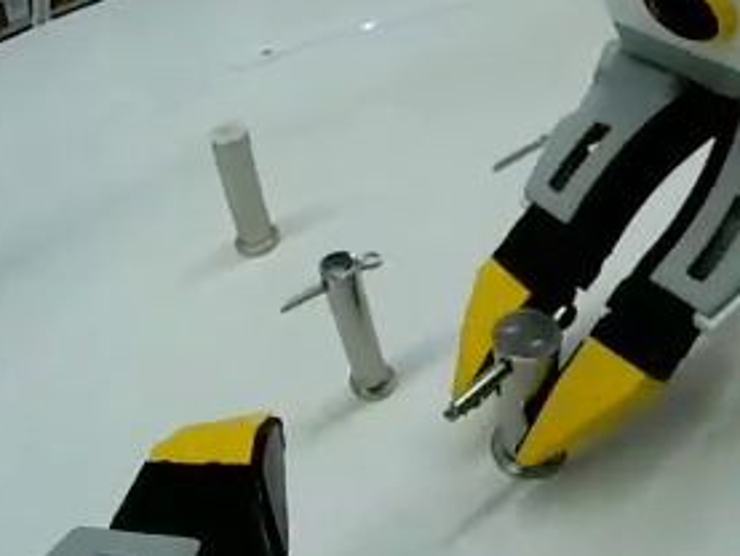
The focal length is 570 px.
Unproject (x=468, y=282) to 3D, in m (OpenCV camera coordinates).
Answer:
(0.046, 0.002, 0.263)

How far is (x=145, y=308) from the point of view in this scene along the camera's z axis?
0.921 feet

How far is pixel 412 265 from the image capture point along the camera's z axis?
0.278 metres

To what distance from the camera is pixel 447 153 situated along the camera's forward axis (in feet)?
1.152

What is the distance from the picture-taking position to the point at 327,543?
18.2 cm

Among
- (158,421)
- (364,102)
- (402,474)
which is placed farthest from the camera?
(364,102)

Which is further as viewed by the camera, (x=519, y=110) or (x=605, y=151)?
(x=519, y=110)

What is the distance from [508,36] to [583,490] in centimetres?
45.7

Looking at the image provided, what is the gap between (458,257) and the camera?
0.911 feet

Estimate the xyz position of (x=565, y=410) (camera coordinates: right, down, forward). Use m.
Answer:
(0.053, 0.039, 0.153)

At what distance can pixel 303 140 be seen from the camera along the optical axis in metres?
0.387

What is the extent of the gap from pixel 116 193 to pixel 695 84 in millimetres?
358

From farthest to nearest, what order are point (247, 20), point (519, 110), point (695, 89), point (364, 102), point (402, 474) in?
point (247, 20)
point (364, 102)
point (519, 110)
point (402, 474)
point (695, 89)

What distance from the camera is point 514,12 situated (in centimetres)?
56.9

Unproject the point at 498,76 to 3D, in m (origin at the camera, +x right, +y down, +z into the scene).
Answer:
(0.101, -0.165, 0.436)

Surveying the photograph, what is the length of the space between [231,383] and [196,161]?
0.198 m

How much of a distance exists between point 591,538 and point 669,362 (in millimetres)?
70

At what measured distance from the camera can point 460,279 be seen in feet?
0.870

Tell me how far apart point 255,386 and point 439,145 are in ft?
0.664

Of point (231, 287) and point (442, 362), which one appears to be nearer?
point (442, 362)

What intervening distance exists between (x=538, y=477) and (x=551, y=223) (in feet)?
0.295

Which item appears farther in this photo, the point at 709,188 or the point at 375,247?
the point at 375,247

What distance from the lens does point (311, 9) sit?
2.096 feet
